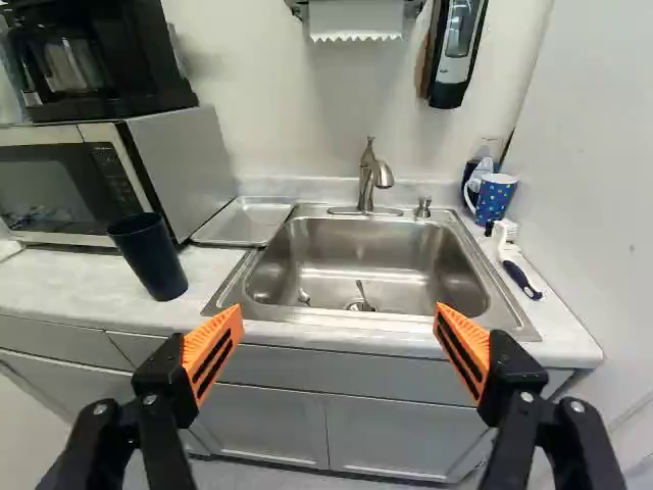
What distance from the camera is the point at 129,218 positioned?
432 mm

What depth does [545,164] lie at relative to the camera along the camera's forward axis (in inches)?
20.77

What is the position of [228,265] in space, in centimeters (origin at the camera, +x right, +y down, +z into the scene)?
(-25.8, 2.6, 56.9)

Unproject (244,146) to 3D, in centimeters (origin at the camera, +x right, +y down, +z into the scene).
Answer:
(-31.3, -36.8, 81.0)

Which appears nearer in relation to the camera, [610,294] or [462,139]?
[610,294]

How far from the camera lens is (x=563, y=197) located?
1.541 ft

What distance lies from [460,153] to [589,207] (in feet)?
1.362

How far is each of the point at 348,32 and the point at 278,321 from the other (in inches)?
23.27

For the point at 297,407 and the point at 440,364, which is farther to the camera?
the point at 297,407

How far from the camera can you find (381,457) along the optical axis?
691 millimetres

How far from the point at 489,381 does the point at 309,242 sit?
717mm

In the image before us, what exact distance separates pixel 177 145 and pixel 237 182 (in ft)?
0.997

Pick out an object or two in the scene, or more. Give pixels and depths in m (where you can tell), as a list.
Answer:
- coffee maker [97,56]: 0.482 m
- dark blue cup [149,258]: 0.417 m
- microwave [77,184]: 0.489 m
- brush [520,274]: 0.488 m
- soap dispenser [456,46]: 0.538 m
- faucet [369,177]

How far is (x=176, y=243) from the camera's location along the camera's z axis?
0.582 meters

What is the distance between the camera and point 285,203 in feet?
2.774

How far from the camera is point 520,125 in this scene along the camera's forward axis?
62.8 cm

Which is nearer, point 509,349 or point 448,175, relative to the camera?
point 509,349

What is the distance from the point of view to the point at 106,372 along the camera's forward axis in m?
0.539
